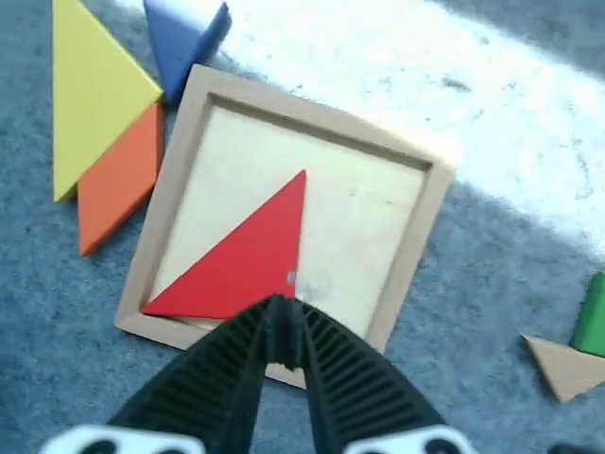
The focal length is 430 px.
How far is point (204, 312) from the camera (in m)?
0.193
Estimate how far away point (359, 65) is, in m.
0.188
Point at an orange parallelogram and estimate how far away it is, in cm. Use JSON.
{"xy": [118, 176], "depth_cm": 18.8}
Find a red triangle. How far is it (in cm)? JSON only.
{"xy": [243, 256], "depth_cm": 19.1}
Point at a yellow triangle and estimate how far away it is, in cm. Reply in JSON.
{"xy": [88, 87], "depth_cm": 18.5}
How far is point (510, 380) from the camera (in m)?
0.195
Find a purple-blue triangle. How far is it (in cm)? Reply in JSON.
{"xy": [181, 40], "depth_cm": 18.3}
